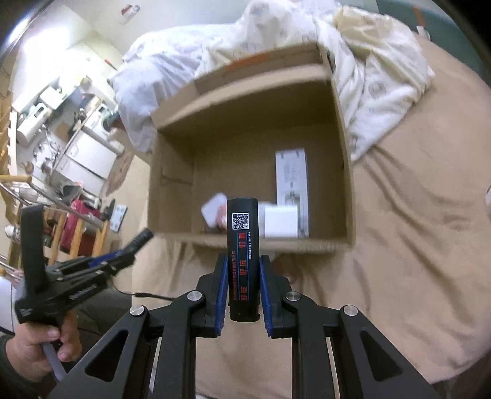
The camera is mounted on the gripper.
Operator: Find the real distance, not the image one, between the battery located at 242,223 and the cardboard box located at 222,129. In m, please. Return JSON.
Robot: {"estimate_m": 0.237}
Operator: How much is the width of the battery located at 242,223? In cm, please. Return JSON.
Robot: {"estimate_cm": 1.9}
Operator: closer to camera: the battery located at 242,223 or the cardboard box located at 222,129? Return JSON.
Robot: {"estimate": "battery"}
